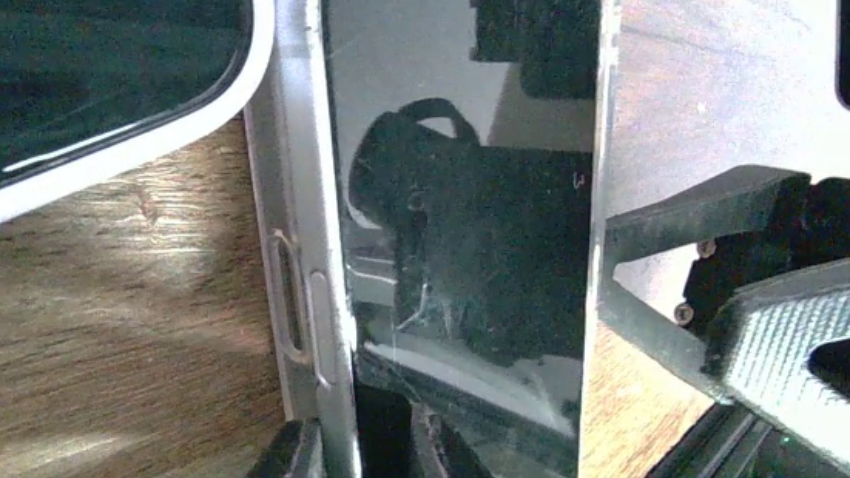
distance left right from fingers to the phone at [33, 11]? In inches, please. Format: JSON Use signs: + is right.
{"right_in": -1.2}

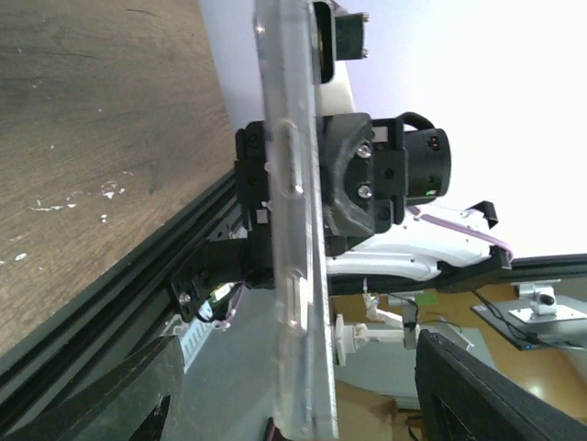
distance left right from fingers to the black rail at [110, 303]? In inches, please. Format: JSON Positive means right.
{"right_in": -7.2}

